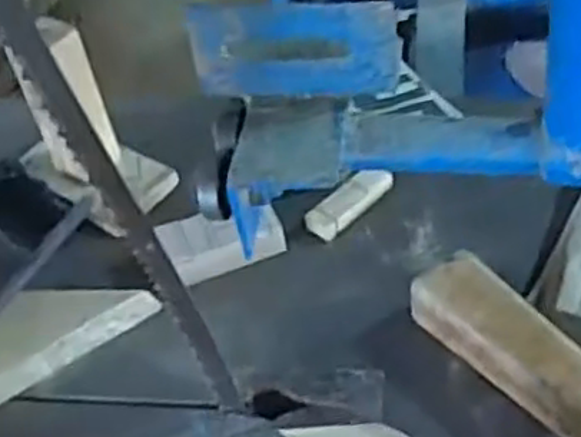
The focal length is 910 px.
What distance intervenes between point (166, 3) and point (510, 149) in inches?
89.89

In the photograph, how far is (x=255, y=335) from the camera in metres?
0.653

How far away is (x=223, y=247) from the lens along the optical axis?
26.91 inches

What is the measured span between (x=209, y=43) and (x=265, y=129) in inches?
1.90

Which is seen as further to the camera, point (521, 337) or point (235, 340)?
point (235, 340)

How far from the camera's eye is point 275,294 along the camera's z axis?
0.676 metres

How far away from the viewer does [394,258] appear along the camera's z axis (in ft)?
2.231

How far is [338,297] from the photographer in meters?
0.663

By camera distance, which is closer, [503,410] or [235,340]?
[503,410]

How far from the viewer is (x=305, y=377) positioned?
2.034 ft

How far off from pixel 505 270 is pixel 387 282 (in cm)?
8.7

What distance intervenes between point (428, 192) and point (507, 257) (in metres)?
0.090

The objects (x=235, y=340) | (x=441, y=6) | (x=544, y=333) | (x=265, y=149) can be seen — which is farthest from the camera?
(x=441, y=6)

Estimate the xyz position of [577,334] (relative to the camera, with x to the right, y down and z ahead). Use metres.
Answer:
(0.185, 0.075, 0.578)

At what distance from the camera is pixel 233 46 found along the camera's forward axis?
1.413ft

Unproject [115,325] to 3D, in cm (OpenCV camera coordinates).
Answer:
(-12.5, 7.7, 66.1)

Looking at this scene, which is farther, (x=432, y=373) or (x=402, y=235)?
(x=402, y=235)

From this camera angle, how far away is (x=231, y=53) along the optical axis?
0.433 m

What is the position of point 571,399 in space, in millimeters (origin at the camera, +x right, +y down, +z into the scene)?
(166, 106, 529)

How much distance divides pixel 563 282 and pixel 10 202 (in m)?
0.462

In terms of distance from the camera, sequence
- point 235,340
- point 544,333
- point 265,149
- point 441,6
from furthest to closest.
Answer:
point 441,6 > point 235,340 > point 544,333 > point 265,149

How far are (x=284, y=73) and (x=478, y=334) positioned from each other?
0.234 metres

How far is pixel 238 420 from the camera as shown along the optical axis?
1.970 feet
